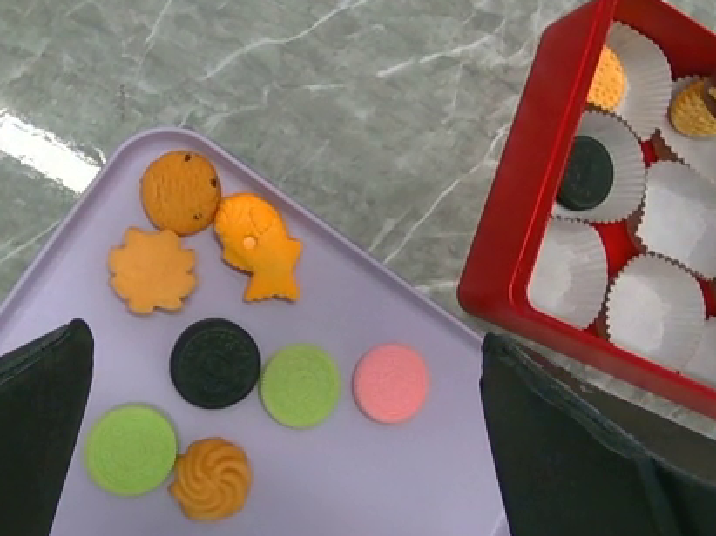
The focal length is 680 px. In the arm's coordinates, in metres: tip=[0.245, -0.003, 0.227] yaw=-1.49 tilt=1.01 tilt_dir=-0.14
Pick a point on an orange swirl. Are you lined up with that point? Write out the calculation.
Orange swirl: pixel (211, 484)
Where the gripper would land if lowered straight down: (165, 330)
Error right in the image ~ 0.023 m
Error up in the image ~ -0.076 m
Image right, in the arm's axes = (cos(yaw), sin(yaw)) = (cos(-1.49), sin(-1.49)) = (0.081, -0.997)
Image up, in the arm's axes = (-sin(yaw), cos(yaw)) = (0.997, 0.081)
Move = error right * image right + error up * image up = 0.023 * (0.081, -0.997) + (-0.076) * (0.997, 0.081) = (-0.074, -0.029) m
New position = tip + move = (0.245, -0.003) + (-0.074, -0.029) = (0.171, -0.032) m
Length of the move = sqrt((-0.074)**2 + (-0.029)**2) = 0.079 m
Lined up (within 0.02 m)? 0.079 >= 0.02, so no
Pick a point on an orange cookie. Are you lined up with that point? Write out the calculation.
Orange cookie: pixel (180, 185)
Where the gripper would land if lowered straight down: (165, 330)
Error right in the image ~ 0.004 m
Error up in the image ~ 0.074 m
Image right, in the arm's axes = (cos(yaw), sin(yaw)) = (cos(-1.49), sin(-1.49)) = (0.081, -0.997)
Image up, in the arm's axes = (-sin(yaw), cos(yaw)) = (0.997, 0.081)
Move = error right * image right + error up * image up = 0.004 * (0.081, -0.997) + 0.074 * (0.997, 0.081) = (0.074, 0.002) m
New position = tip + move = (0.245, -0.003) + (0.074, 0.002) = (0.319, -0.001) m
Length of the move = sqrt(0.074**2 + 0.002**2) = 0.074 m
Lined up (within 0.02 m)? 0.074 >= 0.02, so no
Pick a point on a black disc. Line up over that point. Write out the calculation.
Black disc: pixel (215, 359)
Where the gripper would land if lowered straight down: (165, 330)
Error right in the image ~ 0.023 m
Error up in the image ~ -0.014 m
Image right, in the arm's axes = (cos(yaw), sin(yaw)) = (cos(-1.49), sin(-1.49)) = (0.081, -0.997)
Image up, in the arm's axes = (-sin(yaw), cos(yaw)) = (0.997, 0.081)
Move = error right * image right + error up * image up = 0.023 * (0.081, -0.997) + (-0.014) * (0.997, 0.081) = (-0.012, -0.024) m
New position = tip + move = (0.245, -0.003) + (-0.012, -0.024) = (0.233, -0.027) m
Length of the move = sqrt((-0.012)**2 + (-0.024)**2) = 0.027 m
Lined up already (within 0.02 m)? 0.027 >= 0.02, so no
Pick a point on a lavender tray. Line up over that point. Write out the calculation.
Lavender tray: pixel (358, 502)
Where the gripper would land if lowered straight down: (165, 330)
Error right in the image ~ 0.107 m
Error up in the image ~ -0.094 m
Image right, in the arm's axes = (cos(yaw), sin(yaw)) = (cos(-1.49), sin(-1.49)) = (0.081, -0.997)
Image up, in the arm's axes = (-sin(yaw), cos(yaw)) = (0.997, 0.081)
Move = error right * image right + error up * image up = 0.107 * (0.081, -0.997) + (-0.094) * (0.997, 0.081) = (-0.085, -0.114) m
New position = tip + move = (0.245, -0.003) + (-0.085, -0.114) = (0.160, -0.117) m
Length of the move = sqrt((-0.085)**2 + (-0.114)**2) = 0.142 m
Lined up already (within 0.02 m)? 0.142 >= 0.02, so no
